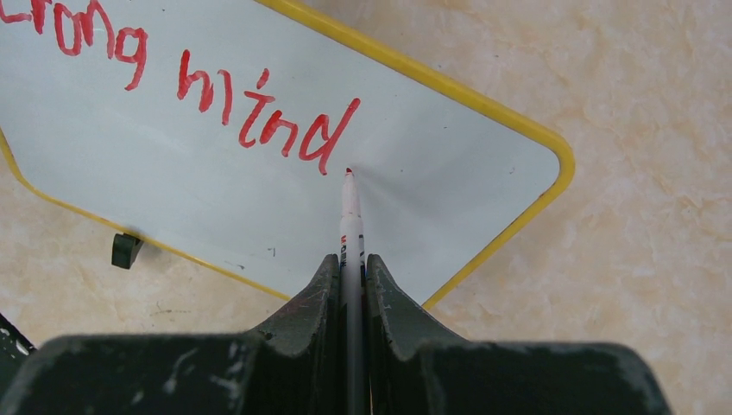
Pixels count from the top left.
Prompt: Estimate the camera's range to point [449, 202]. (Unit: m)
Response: Around 0.186 metres.

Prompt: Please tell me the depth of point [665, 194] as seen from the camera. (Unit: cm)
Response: Around 36.0 centimetres.

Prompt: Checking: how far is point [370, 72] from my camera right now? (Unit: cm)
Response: Around 14.9 centimetres.

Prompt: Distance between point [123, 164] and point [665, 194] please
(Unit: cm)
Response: Around 46.0 centimetres.

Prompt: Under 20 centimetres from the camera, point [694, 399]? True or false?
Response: False.

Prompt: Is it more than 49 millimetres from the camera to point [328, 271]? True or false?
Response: True.

